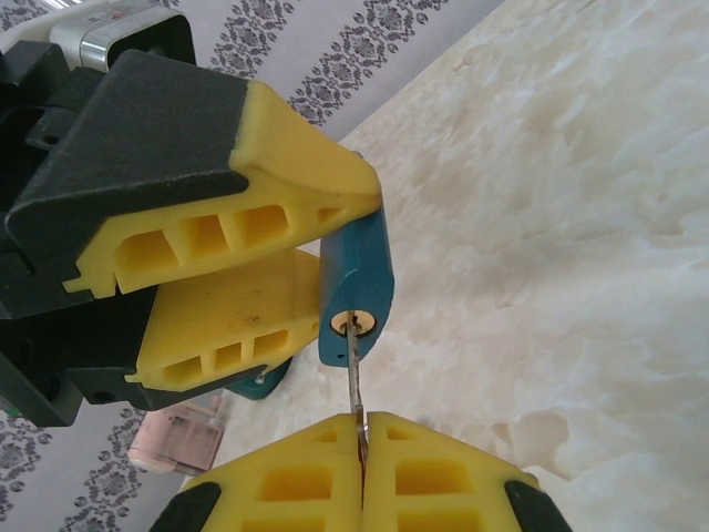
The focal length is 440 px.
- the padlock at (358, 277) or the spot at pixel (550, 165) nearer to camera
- The padlock at (358, 277)
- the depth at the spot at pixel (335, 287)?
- About 3.8 in
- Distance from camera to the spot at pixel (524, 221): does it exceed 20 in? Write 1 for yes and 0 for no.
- 0
